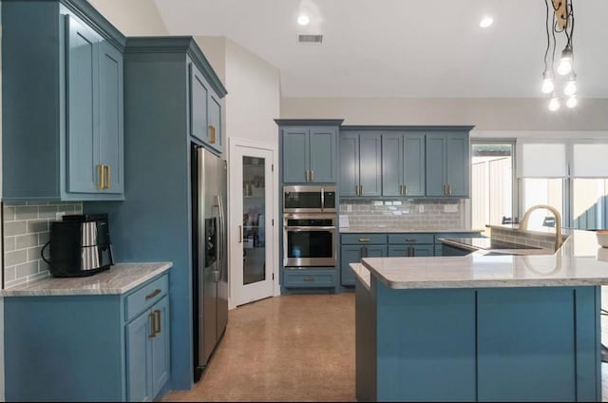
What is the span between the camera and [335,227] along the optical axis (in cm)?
441

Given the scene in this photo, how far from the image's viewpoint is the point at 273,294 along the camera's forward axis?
439cm

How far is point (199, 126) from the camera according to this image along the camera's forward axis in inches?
101

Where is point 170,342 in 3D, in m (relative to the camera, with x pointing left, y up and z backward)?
(0.89, -0.94, -2.27)

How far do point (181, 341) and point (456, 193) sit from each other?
13.4 ft

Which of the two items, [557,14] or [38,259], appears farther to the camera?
[557,14]

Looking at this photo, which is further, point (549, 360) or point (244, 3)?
point (244, 3)

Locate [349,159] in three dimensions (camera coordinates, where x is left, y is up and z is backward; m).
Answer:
(-0.64, 0.60, -4.82)

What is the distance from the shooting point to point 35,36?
1755mm

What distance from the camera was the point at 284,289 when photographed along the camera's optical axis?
448 centimetres

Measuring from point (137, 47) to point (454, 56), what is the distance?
3857mm

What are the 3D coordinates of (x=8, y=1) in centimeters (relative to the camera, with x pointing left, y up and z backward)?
(153, 103, -177)

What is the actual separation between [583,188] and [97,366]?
6587 mm

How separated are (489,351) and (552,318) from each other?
0.33 m

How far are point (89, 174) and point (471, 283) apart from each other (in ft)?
6.72

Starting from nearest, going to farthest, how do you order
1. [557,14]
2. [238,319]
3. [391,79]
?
[557,14], [238,319], [391,79]

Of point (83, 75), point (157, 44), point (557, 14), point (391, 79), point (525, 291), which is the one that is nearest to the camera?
point (525, 291)

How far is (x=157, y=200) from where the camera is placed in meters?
2.29

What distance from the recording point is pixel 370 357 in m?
1.67

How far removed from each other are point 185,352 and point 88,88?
1734mm

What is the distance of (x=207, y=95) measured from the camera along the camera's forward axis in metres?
2.81

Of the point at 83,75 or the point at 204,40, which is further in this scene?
the point at 204,40

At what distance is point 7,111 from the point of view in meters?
1.76
